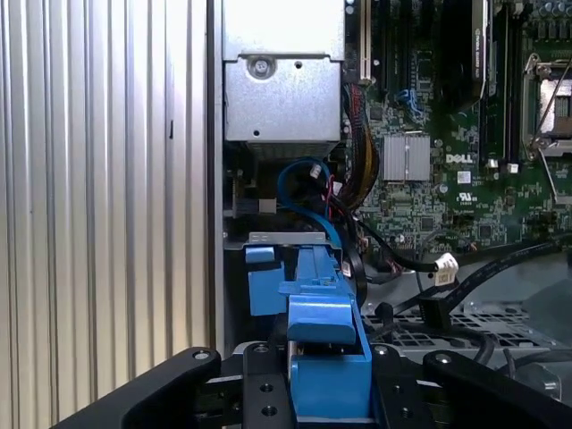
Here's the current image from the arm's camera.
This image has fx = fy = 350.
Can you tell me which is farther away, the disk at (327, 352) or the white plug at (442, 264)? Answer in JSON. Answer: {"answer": "white plug"}
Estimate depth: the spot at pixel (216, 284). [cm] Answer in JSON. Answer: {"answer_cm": 19.1}
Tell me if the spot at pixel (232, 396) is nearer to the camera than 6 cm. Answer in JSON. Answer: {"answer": false}
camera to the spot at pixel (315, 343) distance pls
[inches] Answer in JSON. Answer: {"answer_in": 4.4}
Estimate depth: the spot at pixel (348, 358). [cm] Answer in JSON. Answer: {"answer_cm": 10.5}
